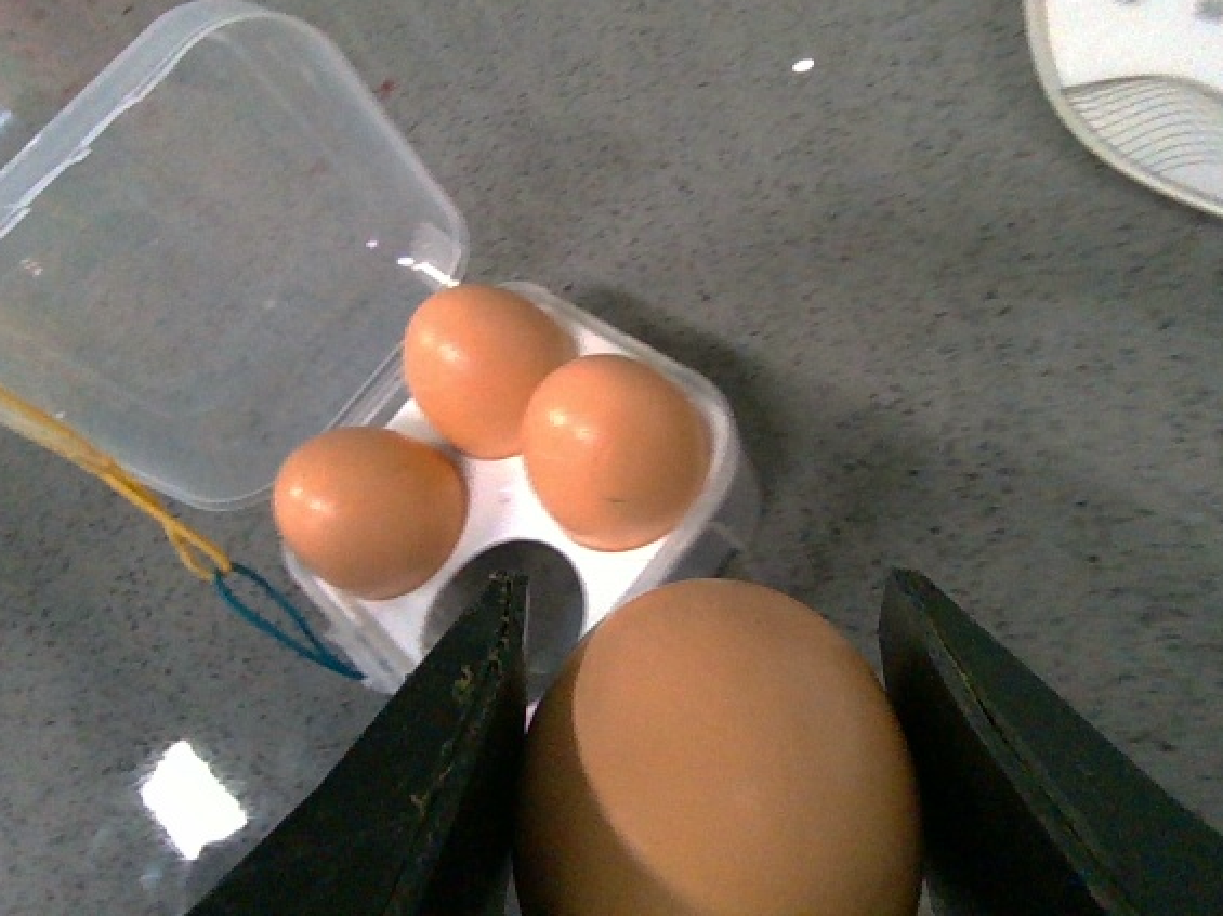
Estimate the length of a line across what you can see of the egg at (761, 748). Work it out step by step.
Physical size ≈ 3.6 cm
Edge pixels: (527, 748), (905, 748)
Size in the image = 905 - 527 = 378 px
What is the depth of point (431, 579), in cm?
21.6
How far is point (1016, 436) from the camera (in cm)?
20.4
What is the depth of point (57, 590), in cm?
32.5
